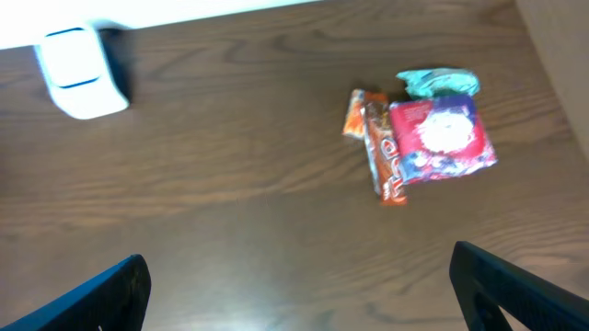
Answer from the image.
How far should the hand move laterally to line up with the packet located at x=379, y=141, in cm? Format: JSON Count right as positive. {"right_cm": 13.1}
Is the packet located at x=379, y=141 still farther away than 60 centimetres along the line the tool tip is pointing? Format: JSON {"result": false}
